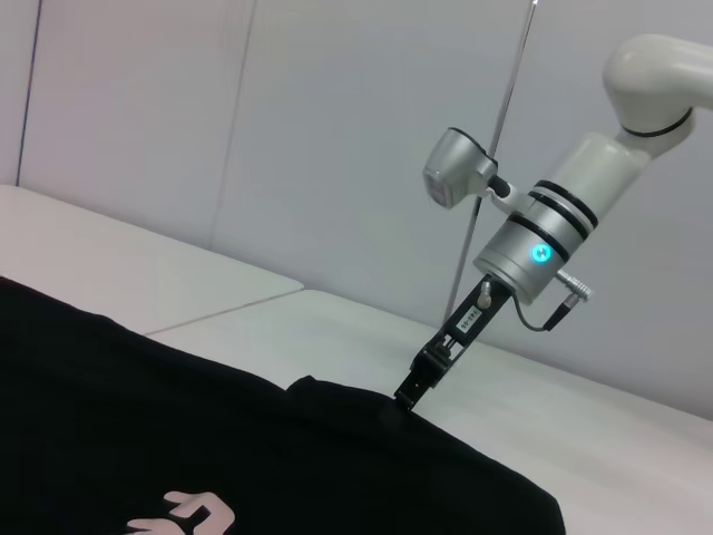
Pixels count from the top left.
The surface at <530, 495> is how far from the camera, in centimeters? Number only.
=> 48
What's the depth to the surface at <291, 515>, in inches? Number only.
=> 16
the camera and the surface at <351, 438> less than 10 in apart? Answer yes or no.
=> No
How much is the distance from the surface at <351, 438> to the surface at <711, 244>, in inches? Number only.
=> 21
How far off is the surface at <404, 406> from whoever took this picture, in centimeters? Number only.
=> 57
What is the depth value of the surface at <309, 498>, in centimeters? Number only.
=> 42
